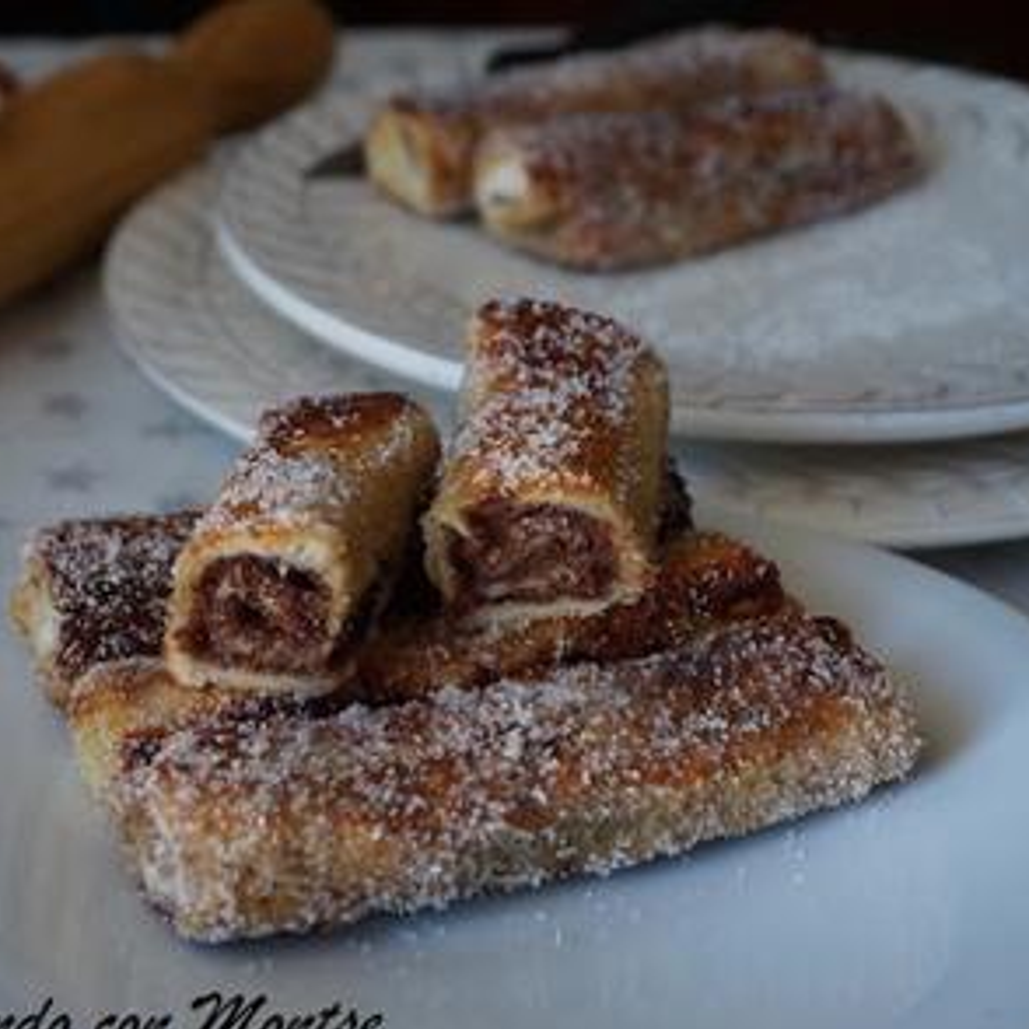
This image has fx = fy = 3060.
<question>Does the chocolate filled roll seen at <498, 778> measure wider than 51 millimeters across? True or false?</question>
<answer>false</answer>
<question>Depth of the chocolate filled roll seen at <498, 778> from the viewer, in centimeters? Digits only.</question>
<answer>38.5</answer>
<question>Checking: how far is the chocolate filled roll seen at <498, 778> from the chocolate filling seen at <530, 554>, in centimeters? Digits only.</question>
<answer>4.4</answer>
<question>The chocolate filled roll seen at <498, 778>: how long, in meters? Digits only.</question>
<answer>0.100</answer>
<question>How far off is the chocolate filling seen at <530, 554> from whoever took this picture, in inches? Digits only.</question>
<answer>16.5</answer>
